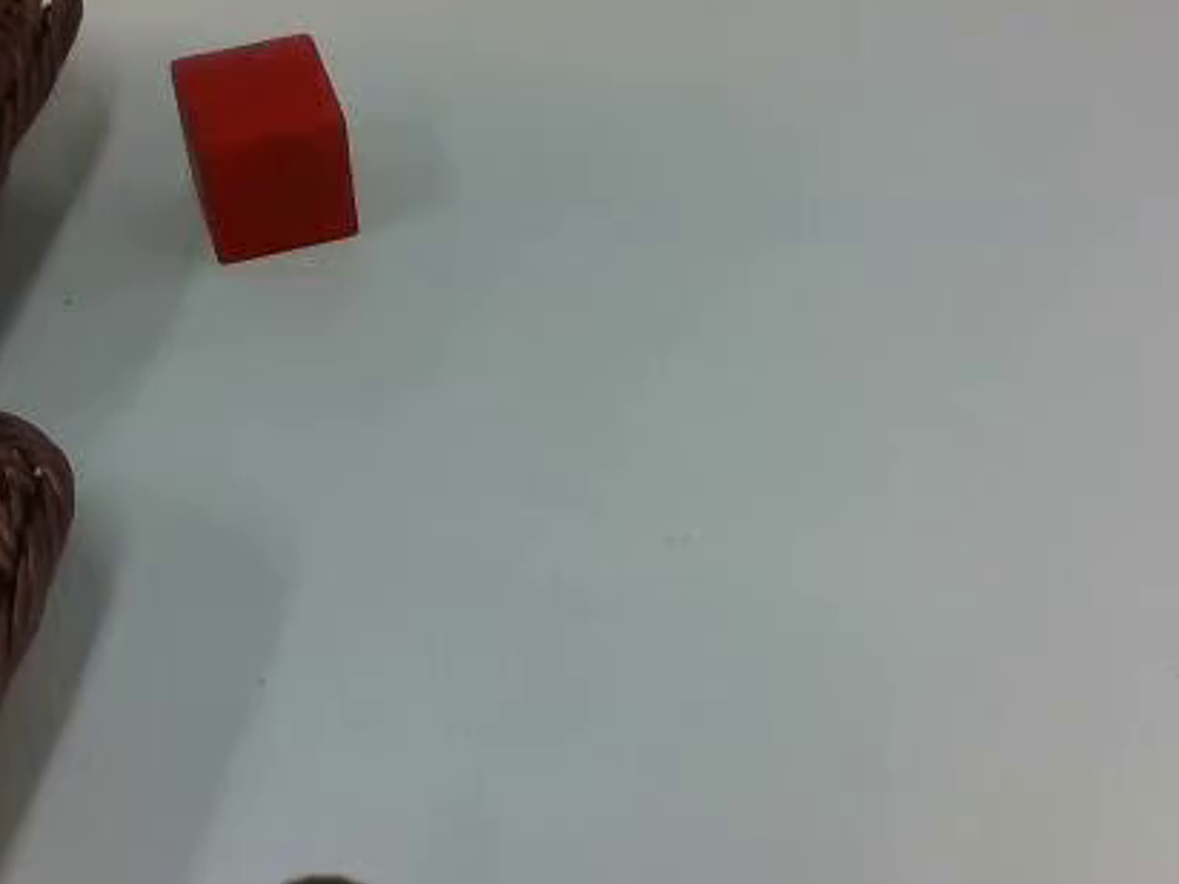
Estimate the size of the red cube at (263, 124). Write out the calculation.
Actual size ~ 6.7 cm
Edges: (247, 47), (291, 251)
Size in the image = sqrt((291 - 247)**2 + (251 - 47)**2) = 209 px
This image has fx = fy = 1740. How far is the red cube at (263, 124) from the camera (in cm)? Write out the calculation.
Distance from the camera = focal length * actual size / size in the image = 1740 * 6.7 / 209 = 55.8 cm
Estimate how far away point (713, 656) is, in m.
0.468
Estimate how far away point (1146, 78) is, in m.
0.617
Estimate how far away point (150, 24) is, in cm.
67.4
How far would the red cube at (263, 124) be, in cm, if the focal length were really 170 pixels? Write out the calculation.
Distance from the camera = focal length * actual size / size in the image = 170 * 6.7 / 209 = 5.4 cm
